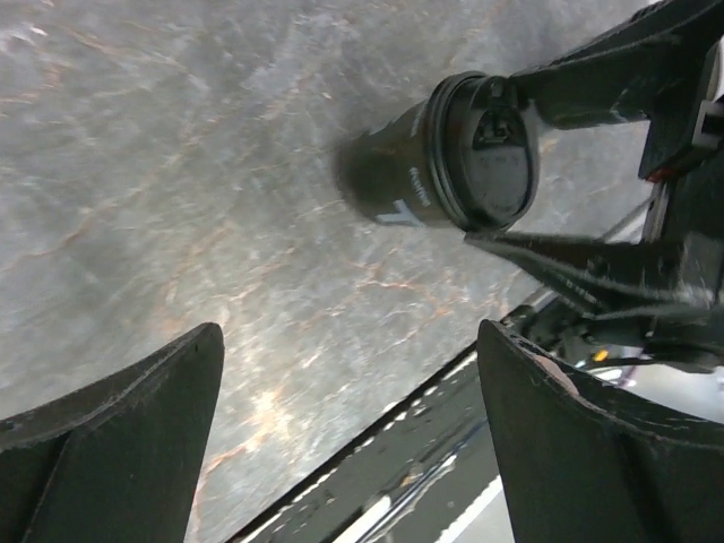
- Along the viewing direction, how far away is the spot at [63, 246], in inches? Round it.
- I'd estimate 10 inches.
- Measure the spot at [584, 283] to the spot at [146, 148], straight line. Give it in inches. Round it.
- Approximately 9 inches.
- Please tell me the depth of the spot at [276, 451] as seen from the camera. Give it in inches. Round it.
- Estimated at 12 inches.
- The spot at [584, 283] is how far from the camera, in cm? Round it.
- That's 22 centimeters.
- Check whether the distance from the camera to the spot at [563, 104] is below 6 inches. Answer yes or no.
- No
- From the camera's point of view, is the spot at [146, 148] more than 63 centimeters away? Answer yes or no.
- No
